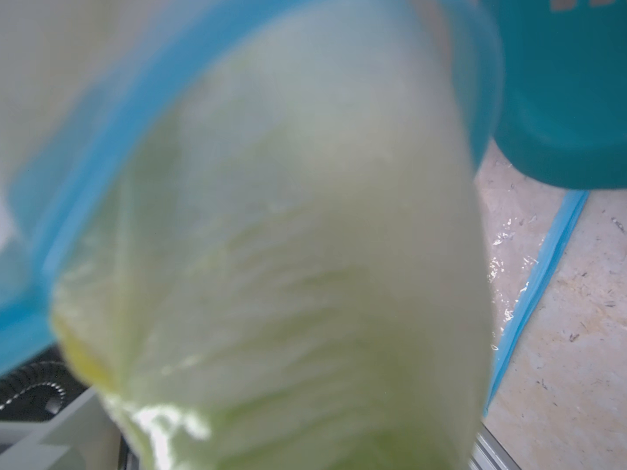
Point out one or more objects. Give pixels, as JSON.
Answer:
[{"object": "basket", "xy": [626, 88]}]

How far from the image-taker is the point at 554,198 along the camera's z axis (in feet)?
0.589

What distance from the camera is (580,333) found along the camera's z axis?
0.177 meters

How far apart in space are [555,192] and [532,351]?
0.118 metres

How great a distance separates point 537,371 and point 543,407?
2.8cm

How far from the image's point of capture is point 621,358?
0.157 m

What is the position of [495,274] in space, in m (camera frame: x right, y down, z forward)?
(0.155, 0.031, 0.235)

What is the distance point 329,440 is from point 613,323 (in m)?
0.198

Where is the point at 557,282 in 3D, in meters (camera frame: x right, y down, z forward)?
(0.168, 0.031, 0.187)

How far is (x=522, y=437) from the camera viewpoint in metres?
0.239

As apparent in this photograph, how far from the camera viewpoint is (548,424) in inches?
8.31

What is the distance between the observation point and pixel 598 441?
17.6cm

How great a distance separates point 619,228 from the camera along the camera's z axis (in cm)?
14.8

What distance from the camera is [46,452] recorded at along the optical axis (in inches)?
3.86
